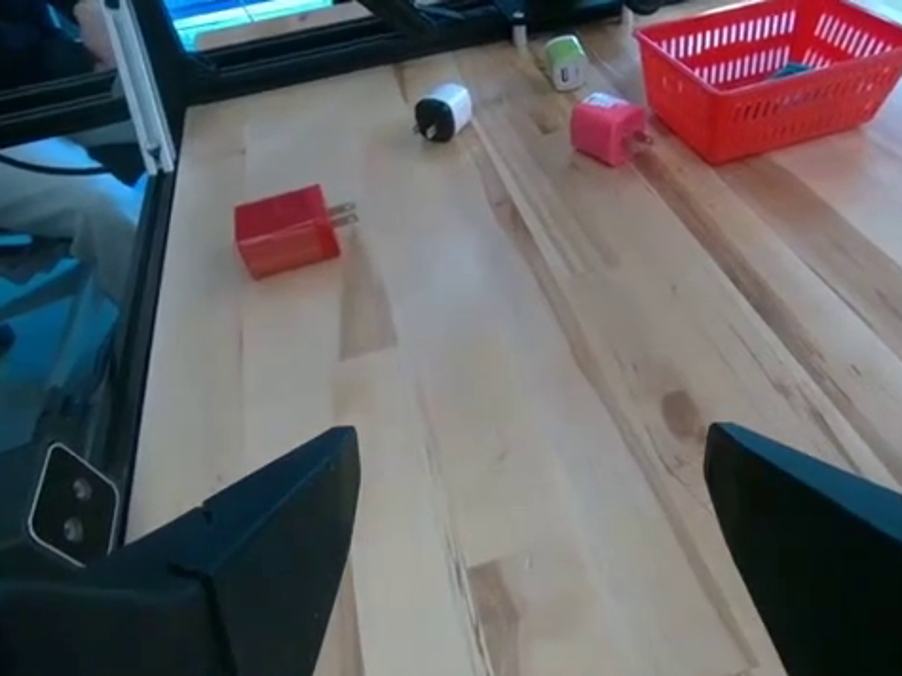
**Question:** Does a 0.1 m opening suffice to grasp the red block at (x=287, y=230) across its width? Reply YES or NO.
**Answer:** YES

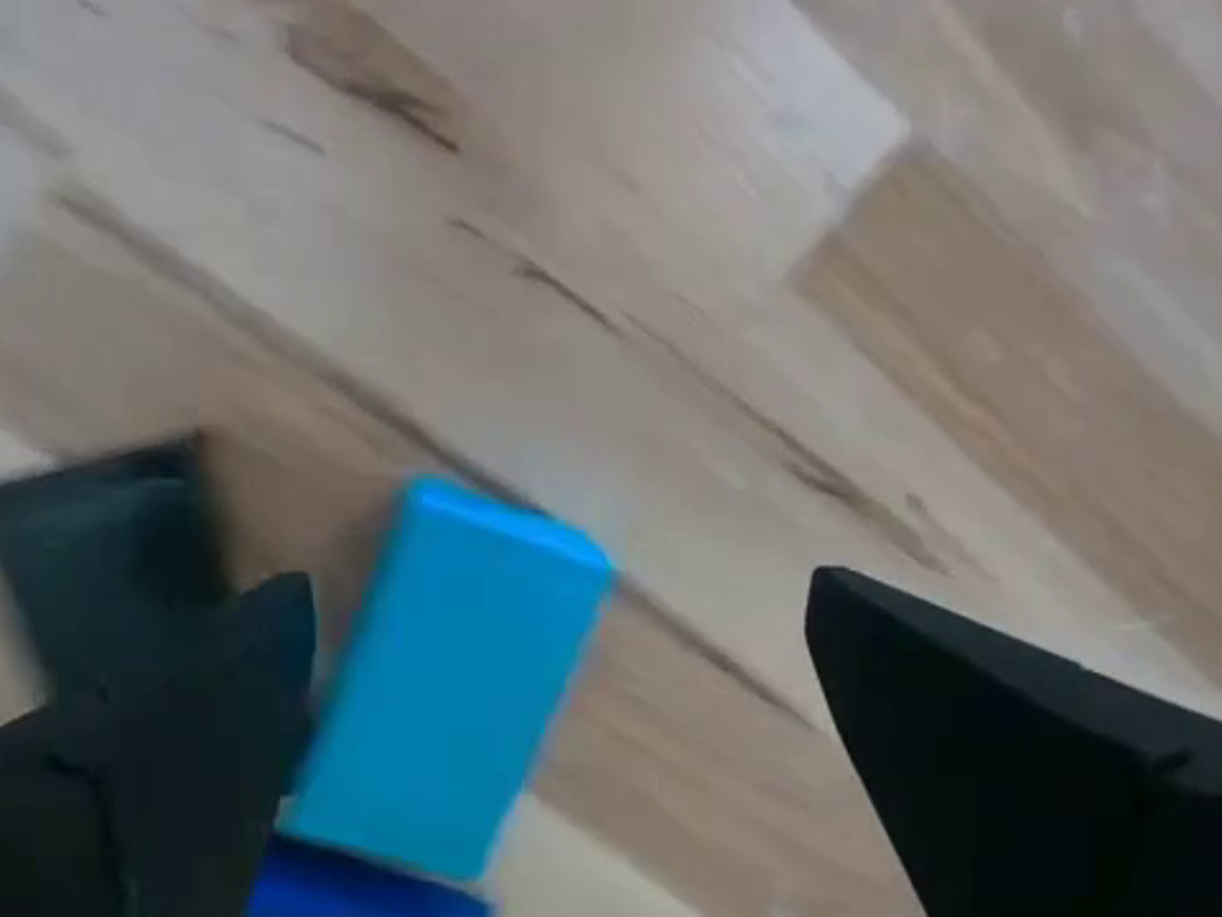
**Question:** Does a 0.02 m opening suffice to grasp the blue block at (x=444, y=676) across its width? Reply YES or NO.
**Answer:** NO

